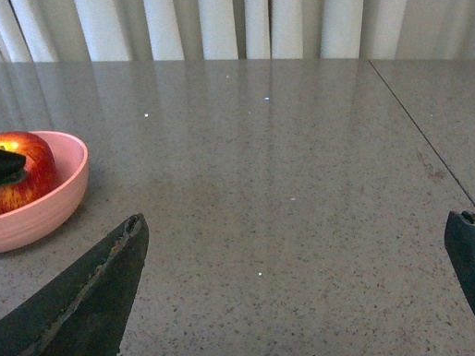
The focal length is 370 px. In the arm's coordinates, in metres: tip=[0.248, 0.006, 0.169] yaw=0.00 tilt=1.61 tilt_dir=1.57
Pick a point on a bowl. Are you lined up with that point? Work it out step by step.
Bowl: pixel (6, 231)
Going straight down, the gripper lands: below the image
Offset right in the image ≈ -0.189 m
Offset up in the image ≈ 0.120 m
Image right, in the arm's axes = (cos(yaw), sin(yaw)) = (cos(0.00), sin(0.00)) = (1.000, 0.000)
Image up, in the arm's axes = (-sin(yaw), cos(yaw)) = (0.000, 1.000)
Move = offset right × image right + offset up × image up = -0.189 × (1.000, 0.000) + 0.120 × (0.000, 1.000) = (-0.189, 0.120) m
New position = tip + move = (0.248, 0.006) + (-0.189, 0.120) = (0.059, 0.126) m
Distance to move = √((-0.189)² + 0.120²) = 0.224 m
Lined up (within 0.02 m)? 0.224 ≥ 0.02, so no
